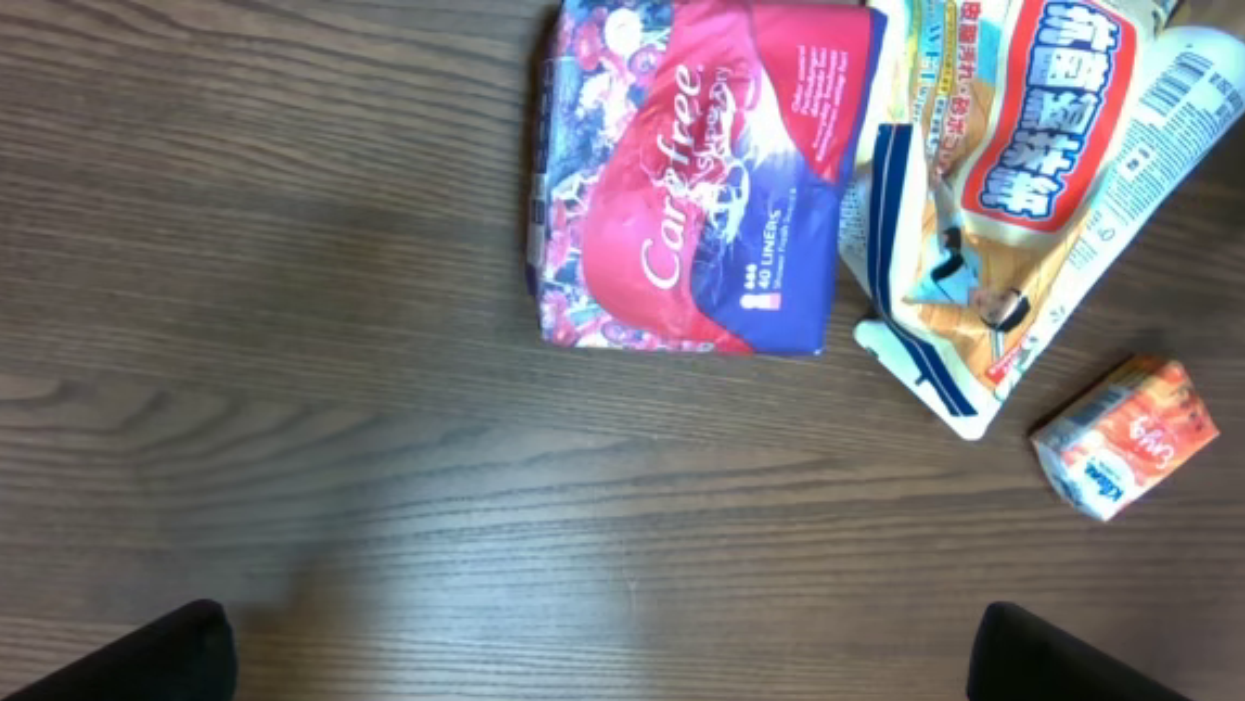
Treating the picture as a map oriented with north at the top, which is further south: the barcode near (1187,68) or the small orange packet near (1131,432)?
The small orange packet.
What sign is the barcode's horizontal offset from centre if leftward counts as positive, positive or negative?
Negative.
